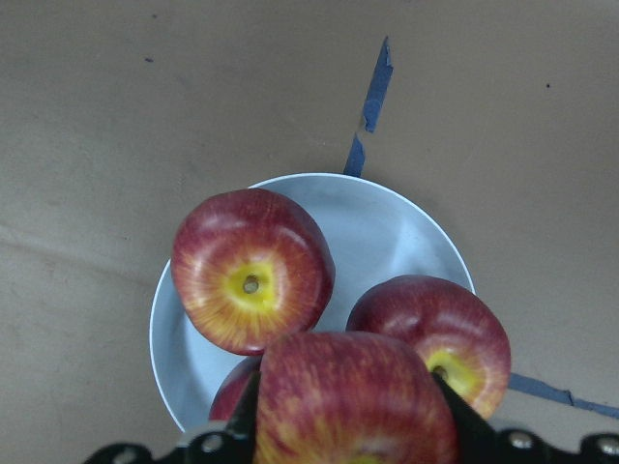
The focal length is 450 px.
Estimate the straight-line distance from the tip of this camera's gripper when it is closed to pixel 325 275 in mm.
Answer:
55

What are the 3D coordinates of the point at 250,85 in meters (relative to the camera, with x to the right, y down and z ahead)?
(-0.033, -0.082, 0.249)

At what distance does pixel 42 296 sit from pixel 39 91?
0.378 feet

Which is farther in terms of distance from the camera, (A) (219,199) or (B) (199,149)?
(B) (199,149)

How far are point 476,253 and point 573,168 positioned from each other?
7.5 centimetres

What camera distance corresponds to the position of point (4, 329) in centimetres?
25.9

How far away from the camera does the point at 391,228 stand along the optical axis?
25.3cm

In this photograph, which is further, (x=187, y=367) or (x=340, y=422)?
(x=187, y=367)

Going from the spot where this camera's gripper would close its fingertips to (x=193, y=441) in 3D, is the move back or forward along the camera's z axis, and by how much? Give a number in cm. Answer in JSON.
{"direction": "back", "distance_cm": 5.1}

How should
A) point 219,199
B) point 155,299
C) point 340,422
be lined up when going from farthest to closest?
point 155,299
point 219,199
point 340,422

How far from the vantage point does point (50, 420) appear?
0.27 m

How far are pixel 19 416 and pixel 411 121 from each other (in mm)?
287

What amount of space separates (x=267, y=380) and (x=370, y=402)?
0.03 metres

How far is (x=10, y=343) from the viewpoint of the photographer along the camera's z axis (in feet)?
0.85

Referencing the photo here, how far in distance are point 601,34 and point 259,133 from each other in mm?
202

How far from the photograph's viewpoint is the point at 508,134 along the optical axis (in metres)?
0.26

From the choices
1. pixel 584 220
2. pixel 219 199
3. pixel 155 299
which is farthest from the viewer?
pixel 584 220

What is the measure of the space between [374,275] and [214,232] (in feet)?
0.35

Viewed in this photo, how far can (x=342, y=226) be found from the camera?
0.26 m

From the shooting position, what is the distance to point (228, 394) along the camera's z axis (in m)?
0.21

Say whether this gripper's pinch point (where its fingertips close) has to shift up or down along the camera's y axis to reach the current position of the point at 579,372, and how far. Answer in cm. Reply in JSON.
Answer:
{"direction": "down", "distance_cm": 2.8}

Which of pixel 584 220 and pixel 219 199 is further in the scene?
pixel 584 220

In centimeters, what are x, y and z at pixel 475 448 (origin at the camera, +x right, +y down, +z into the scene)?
(4.0, 5.3, 11.0)

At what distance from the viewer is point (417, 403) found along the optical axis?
0.12 metres

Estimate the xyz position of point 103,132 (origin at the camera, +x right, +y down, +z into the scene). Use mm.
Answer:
(-115, -56, 249)

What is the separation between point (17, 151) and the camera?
0.815 ft

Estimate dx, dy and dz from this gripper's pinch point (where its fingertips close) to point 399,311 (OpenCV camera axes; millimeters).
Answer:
(28, -22, 44)
